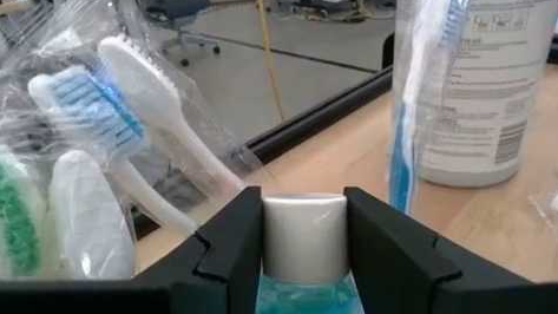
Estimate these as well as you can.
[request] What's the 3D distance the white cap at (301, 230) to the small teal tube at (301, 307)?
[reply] 1 in
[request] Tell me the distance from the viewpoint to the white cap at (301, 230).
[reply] 4 in
